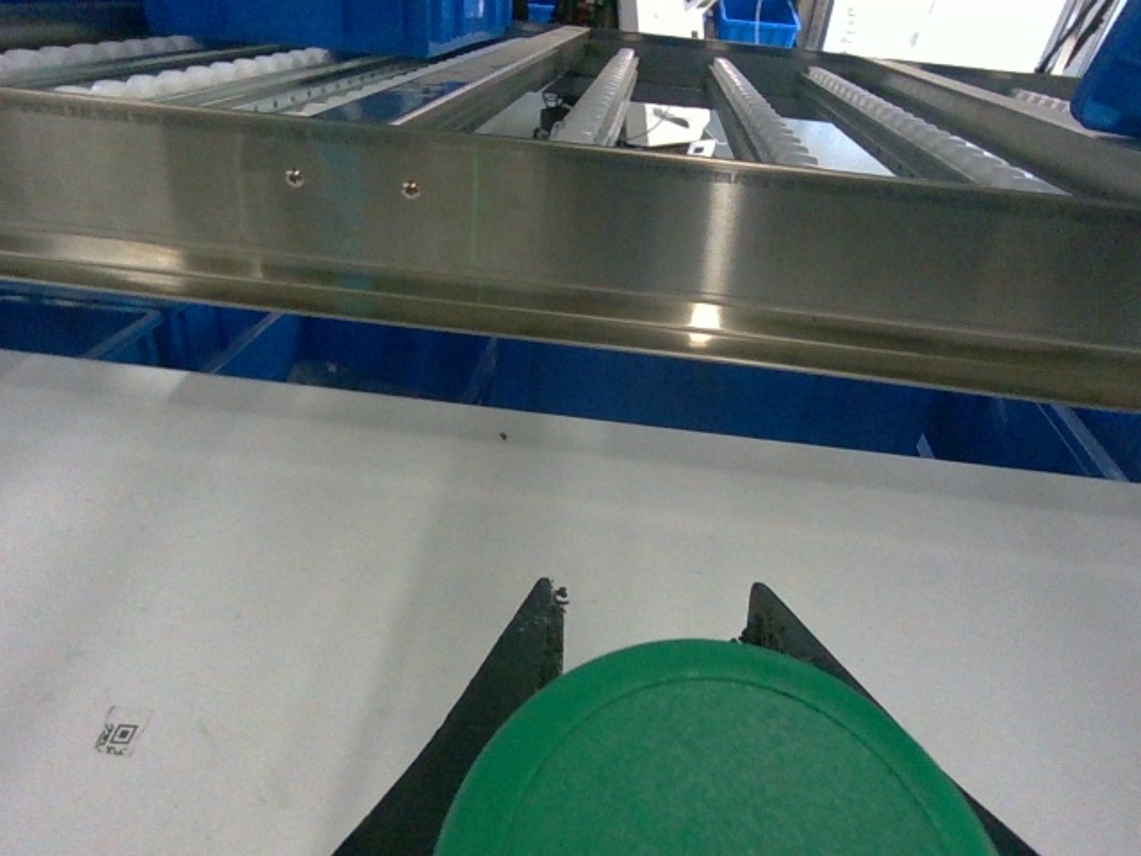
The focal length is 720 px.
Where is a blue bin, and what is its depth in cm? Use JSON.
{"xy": [405, 27], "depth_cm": 76.1}
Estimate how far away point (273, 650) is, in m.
0.322
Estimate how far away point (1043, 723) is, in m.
0.327
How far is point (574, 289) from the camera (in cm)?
36.1
